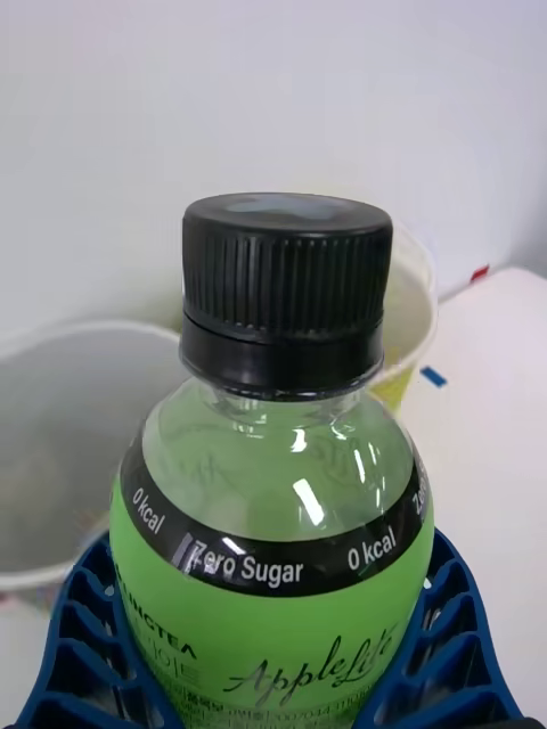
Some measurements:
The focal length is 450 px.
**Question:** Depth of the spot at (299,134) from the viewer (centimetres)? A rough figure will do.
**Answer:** 41cm

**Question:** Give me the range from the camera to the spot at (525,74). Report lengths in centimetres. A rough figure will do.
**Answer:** 54cm

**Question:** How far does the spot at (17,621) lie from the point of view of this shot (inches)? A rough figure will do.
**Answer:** 17in

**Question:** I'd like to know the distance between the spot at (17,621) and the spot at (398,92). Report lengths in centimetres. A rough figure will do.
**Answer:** 64cm

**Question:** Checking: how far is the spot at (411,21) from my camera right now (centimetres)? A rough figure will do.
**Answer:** 42cm

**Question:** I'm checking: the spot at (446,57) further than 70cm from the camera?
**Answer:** Nope

